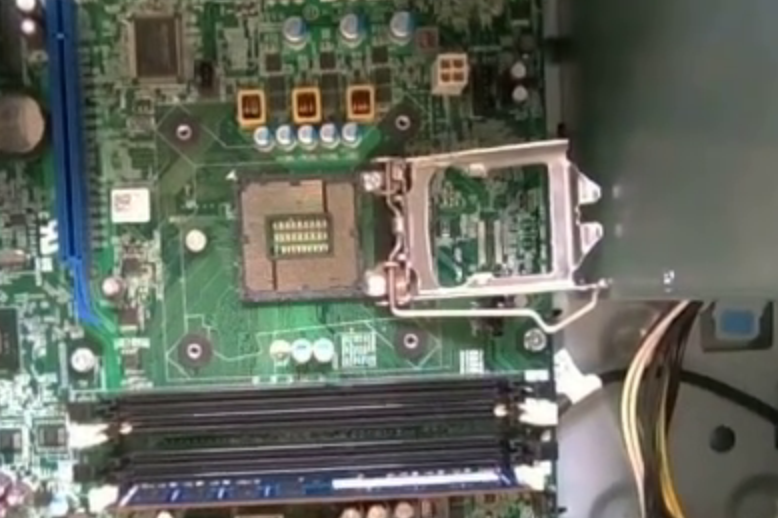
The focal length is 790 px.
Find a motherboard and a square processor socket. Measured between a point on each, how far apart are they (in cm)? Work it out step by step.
Motherboard: pixel (127, 99), depth: about 27.2 cm
Square processor socket: pixel (301, 249), depth: about 27.2 cm
Offset in the image plane: about 7.9 cm
Depth offset = 27.2 - 27.2 = 0.0 cm
Total distance = sqrt(offset in the image plane^2 + depth offset^2) = sqrt(7.9^2 + 0.0^2) = 7.9 cm
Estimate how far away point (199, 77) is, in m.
0.263
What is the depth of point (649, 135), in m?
0.215
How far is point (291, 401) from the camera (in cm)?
27.1
